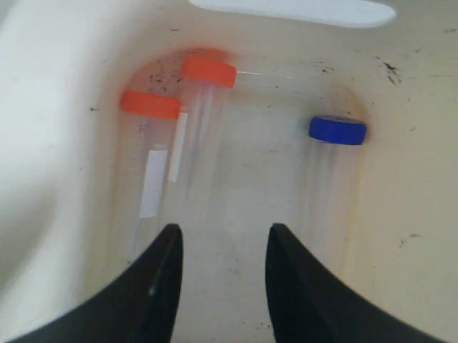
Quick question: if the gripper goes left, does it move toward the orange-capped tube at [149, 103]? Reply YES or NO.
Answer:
YES
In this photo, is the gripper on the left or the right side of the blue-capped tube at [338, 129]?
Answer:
left
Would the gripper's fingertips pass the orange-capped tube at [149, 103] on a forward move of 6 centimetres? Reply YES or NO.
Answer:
NO
